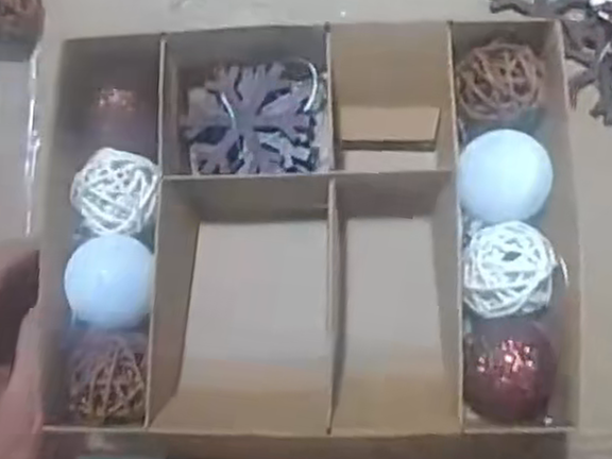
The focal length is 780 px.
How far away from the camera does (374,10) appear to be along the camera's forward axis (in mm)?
411

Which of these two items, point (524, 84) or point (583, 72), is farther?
point (583, 72)

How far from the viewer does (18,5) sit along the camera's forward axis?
0.402 metres

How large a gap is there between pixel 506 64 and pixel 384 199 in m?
0.076

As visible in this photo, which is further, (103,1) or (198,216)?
(103,1)

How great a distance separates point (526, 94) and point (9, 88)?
0.270m

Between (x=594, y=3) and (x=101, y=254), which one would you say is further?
(x=594, y=3)

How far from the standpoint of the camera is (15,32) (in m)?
0.405

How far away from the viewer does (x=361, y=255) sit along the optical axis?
0.345m

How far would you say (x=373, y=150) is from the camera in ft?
1.170

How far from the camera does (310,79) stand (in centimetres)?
34.2

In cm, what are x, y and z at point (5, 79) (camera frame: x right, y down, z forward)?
(-16.1, -8.1, 42.1)

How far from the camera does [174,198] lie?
0.322 meters

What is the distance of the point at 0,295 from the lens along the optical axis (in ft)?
1.129

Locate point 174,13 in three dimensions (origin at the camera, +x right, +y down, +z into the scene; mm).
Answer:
(-69, -114, 414)

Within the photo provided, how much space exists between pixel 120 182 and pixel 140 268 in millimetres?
37

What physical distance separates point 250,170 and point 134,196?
50 millimetres

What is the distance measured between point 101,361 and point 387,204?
13.9 cm

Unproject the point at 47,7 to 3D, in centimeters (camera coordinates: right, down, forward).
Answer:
(-13.7, -11.7, 41.5)

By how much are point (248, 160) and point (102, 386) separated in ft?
0.365

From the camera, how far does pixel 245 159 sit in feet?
1.107
